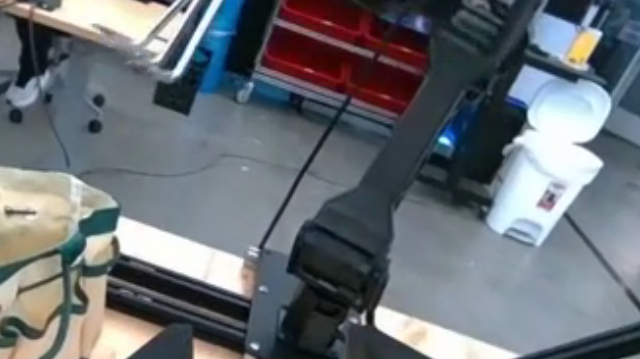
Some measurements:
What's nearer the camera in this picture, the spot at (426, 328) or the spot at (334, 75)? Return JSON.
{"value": "spot at (426, 328)"}
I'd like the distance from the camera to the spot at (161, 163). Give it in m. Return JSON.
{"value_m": 3.08}
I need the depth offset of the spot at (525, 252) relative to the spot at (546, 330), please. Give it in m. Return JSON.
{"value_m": 0.83}
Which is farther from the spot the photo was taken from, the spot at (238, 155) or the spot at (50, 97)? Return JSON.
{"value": "spot at (238, 155)"}
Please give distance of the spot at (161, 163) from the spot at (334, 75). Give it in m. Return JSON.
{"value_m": 1.76}
